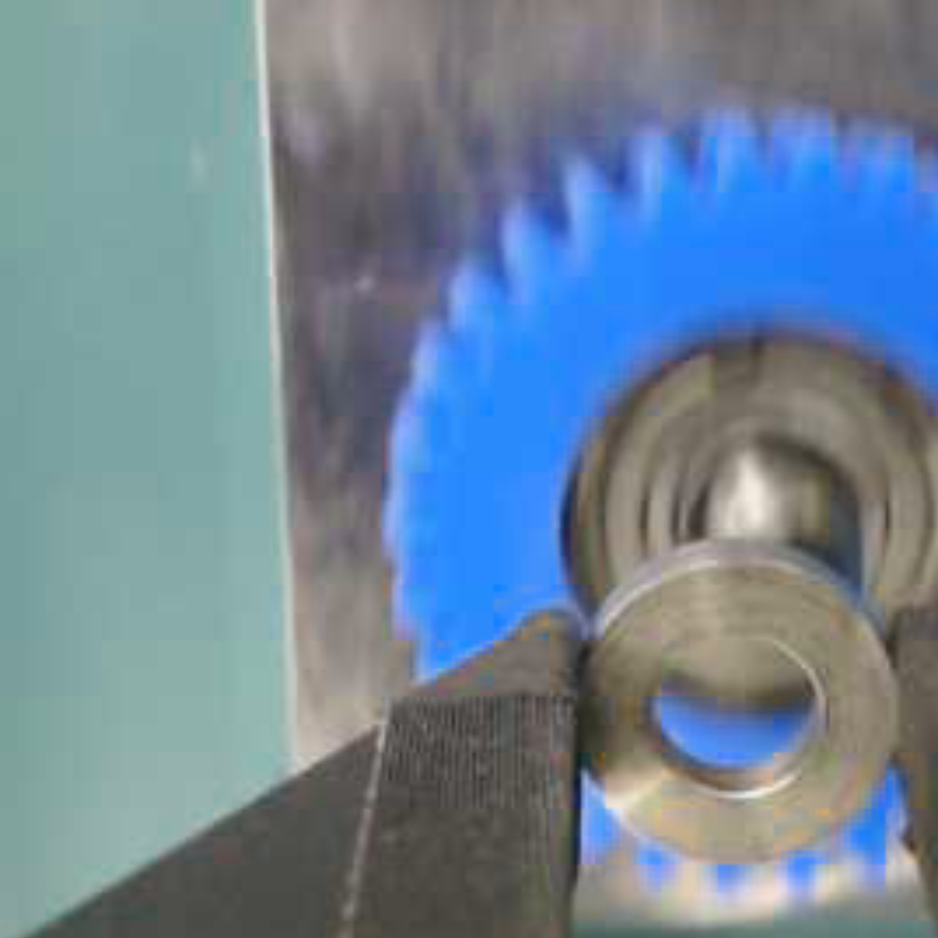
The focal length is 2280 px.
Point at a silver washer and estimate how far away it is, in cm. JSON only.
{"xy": [715, 600], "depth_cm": 16.3}
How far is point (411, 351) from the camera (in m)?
0.227
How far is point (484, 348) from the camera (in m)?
0.187
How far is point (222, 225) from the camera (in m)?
0.246
